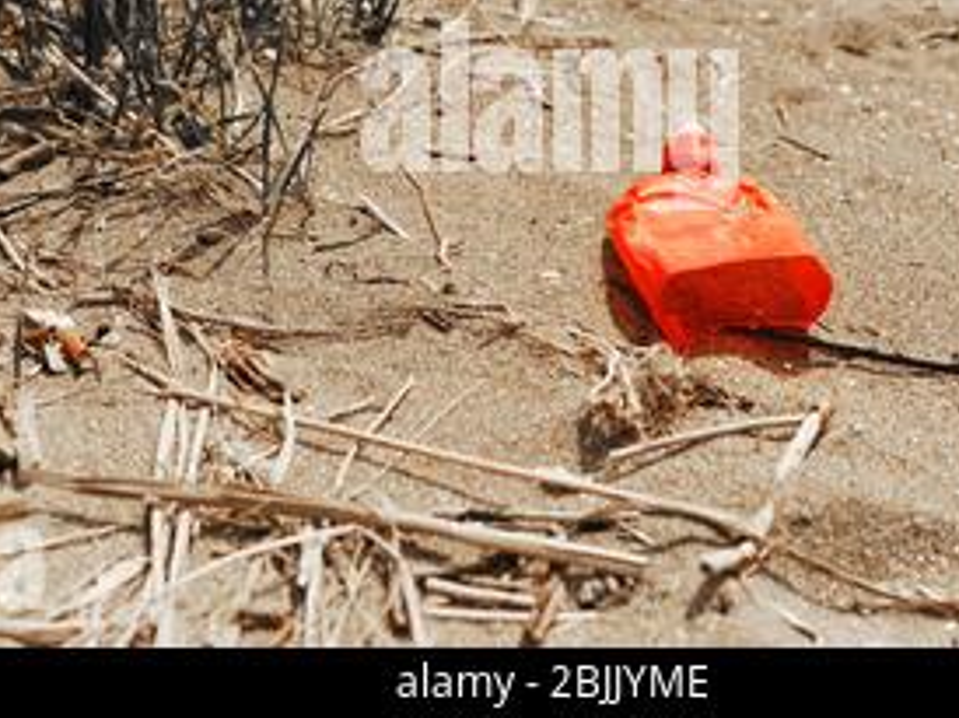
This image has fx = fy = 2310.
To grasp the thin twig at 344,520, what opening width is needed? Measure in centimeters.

0.6 cm

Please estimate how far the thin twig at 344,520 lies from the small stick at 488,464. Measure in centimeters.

6.4 cm

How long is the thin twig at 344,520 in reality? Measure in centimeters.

24.2 cm

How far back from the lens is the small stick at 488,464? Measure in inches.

36.5 in

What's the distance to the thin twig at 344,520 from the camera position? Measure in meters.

0.900 m

